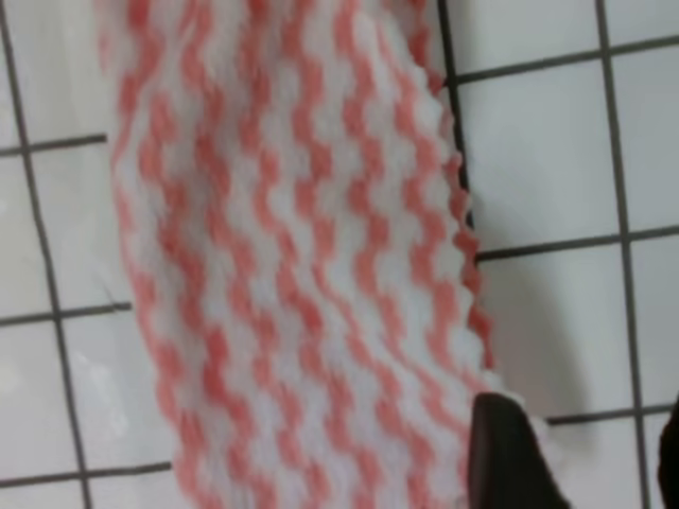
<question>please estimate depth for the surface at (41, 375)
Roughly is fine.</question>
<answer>19 cm.</answer>
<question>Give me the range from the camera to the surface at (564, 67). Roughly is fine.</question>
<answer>17 cm.</answer>
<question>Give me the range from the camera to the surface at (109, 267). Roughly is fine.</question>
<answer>18 cm.</answer>
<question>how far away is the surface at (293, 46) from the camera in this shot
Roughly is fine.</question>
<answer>17 cm.</answer>
